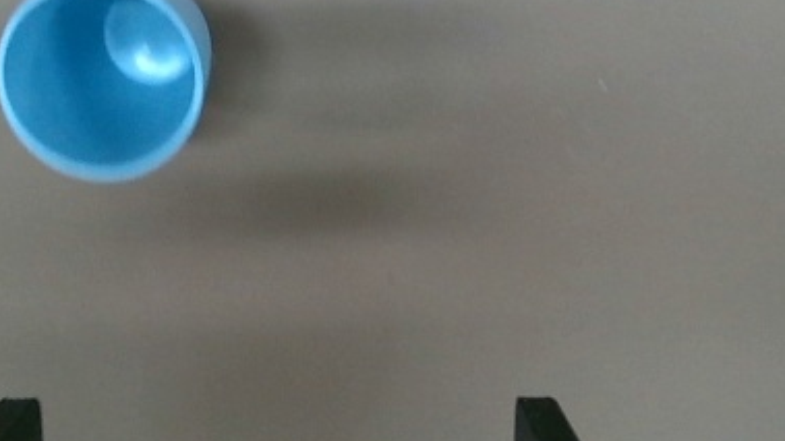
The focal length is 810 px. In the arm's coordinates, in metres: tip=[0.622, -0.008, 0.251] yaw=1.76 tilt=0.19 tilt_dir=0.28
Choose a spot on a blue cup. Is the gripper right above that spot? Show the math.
Blue cup: pixel (102, 73)
Spot straight below the gripper: (302, 85)
Error right in the picture ≈ -0.102 m
Error up in the picture ≈ 0.012 m
Picture right, in the arm's axes = (cos(yaw), sin(yaw)) = (cos(1.76), sin(1.76)) = (-0.188, 0.982)
Picture up, in the arm's axes = (-sin(yaw), cos(yaw)) = (-0.982, -0.188)
Move = error right × picture right + error up × picture up = -0.102 × (-0.188, 0.982) + 0.012 × (-0.982, -0.188) = (0.007, -0.102) m
New position = tip + move = (0.622, -0.008) + (0.007, -0.102) = (0.629, -0.110) m
Distance to move = √(0.007² + (-0.102)²) = 0.102 m
Lined up (within 0.02 m)? 0.102 ≥ 0.02, so no
